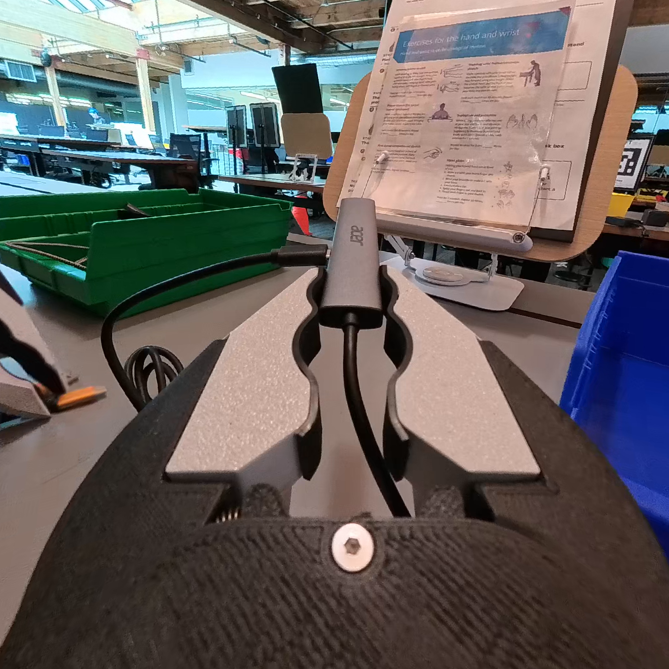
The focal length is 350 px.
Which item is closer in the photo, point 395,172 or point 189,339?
point 189,339

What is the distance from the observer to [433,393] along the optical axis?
79 mm

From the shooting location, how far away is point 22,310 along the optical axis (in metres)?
0.248

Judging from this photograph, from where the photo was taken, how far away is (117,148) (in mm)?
4028

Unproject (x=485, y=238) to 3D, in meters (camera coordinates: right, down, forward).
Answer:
(0.170, -0.109, 0.379)

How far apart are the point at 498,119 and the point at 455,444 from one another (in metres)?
0.463

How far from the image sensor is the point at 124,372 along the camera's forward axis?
8.88 inches

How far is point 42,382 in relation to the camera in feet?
0.833

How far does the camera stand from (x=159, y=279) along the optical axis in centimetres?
39.5

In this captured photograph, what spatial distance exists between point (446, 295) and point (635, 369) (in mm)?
218

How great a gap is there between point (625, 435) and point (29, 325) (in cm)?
41.8

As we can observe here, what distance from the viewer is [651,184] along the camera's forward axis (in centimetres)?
357.7

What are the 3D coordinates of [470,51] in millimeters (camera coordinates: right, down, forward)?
(175, -363, 410)

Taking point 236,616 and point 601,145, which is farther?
point 601,145

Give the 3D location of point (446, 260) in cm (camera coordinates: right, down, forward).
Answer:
(98.8, -66.5, 300.8)

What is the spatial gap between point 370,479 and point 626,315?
1.053ft

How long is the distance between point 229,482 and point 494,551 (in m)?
0.043

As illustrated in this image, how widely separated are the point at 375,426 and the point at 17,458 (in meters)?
0.212

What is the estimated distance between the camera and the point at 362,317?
0.381 ft

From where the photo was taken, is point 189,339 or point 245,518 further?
point 189,339

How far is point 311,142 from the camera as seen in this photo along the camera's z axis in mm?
1931
